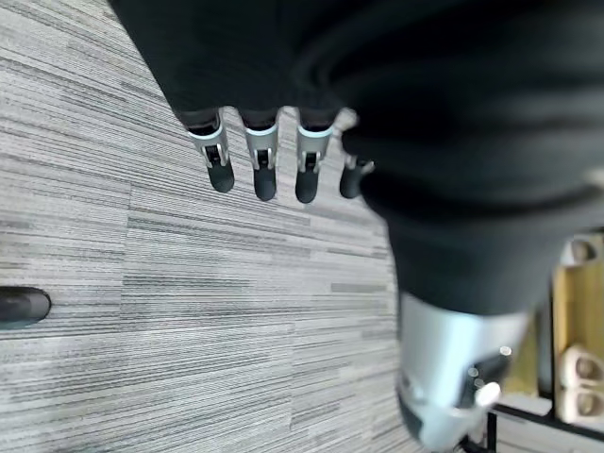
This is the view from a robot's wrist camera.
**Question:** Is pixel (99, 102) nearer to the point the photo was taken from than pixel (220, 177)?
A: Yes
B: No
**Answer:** B: No

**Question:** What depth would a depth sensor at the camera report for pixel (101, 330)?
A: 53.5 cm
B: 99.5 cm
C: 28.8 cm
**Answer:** A: 53.5 cm

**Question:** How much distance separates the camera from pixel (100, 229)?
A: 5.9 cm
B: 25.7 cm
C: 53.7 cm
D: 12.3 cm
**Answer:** C: 53.7 cm

